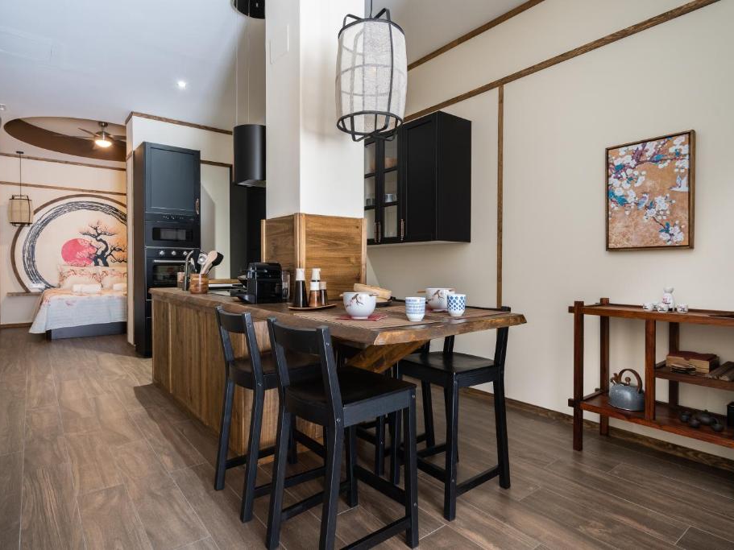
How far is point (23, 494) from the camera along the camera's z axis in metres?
1.96

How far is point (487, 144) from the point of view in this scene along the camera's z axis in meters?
3.40

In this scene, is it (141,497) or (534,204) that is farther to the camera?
(534,204)

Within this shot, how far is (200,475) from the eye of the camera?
2.14 meters

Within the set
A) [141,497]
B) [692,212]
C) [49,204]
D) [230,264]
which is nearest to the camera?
[141,497]

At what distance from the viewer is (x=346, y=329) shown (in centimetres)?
144

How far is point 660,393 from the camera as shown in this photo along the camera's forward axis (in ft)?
8.21

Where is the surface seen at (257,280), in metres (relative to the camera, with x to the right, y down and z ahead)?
(-0.59, 0.03, 2.26)

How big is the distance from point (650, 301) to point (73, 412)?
3.95 metres

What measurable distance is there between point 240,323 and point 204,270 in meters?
1.52

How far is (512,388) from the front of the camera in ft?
10.7

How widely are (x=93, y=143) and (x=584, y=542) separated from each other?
27.8 feet

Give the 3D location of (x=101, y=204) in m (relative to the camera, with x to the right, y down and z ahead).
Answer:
(-5.00, -1.33, 7.94)

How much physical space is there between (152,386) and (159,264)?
183 centimetres

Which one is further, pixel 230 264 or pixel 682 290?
pixel 230 264

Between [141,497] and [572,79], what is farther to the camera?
[572,79]

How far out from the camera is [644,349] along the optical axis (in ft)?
8.39

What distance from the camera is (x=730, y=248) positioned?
7.24 ft

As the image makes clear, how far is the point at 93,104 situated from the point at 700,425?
20.6 ft

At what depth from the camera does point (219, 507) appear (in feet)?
6.07

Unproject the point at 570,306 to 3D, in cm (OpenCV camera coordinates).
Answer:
(133, 21, 276)

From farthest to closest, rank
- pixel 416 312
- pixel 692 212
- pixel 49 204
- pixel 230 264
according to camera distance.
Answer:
pixel 49 204 > pixel 230 264 > pixel 692 212 > pixel 416 312

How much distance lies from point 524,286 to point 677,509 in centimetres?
162
